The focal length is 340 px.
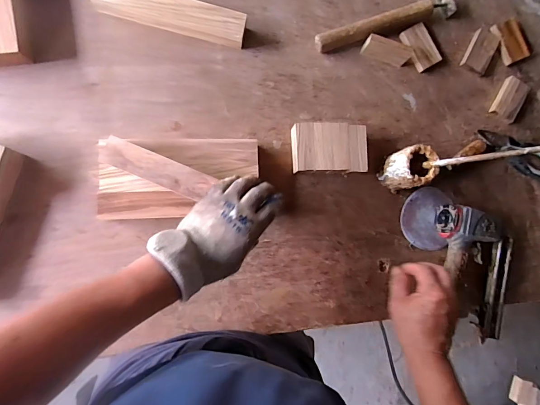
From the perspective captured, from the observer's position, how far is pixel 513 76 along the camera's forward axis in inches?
26.04

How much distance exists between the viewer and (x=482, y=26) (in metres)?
0.662

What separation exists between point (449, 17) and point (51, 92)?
0.737 m

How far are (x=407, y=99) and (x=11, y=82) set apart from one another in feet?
2.280

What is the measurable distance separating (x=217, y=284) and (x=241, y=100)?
328mm

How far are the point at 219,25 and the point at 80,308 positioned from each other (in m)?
0.472

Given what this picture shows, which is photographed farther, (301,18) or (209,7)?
(301,18)

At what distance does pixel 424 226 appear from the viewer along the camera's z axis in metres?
0.633

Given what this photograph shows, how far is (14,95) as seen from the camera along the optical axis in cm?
56.6

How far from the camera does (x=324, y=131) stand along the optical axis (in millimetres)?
579

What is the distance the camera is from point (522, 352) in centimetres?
140.4

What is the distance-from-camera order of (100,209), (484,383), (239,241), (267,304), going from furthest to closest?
1. (484,383)
2. (267,304)
3. (100,209)
4. (239,241)

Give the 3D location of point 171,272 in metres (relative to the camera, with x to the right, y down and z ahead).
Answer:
(-0.107, 0.076, 0.369)

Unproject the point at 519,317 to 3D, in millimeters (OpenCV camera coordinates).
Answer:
(1039, 481, 1413)

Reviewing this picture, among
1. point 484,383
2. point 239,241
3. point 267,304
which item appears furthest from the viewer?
point 484,383

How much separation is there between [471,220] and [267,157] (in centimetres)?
36.6

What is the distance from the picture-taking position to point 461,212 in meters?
0.577

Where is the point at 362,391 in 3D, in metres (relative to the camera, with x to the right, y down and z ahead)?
(0.370, 0.758, 1.359)

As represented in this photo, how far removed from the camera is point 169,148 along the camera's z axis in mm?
548

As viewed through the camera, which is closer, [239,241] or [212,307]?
[239,241]

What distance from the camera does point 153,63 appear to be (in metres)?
0.591

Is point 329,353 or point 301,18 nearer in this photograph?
point 301,18
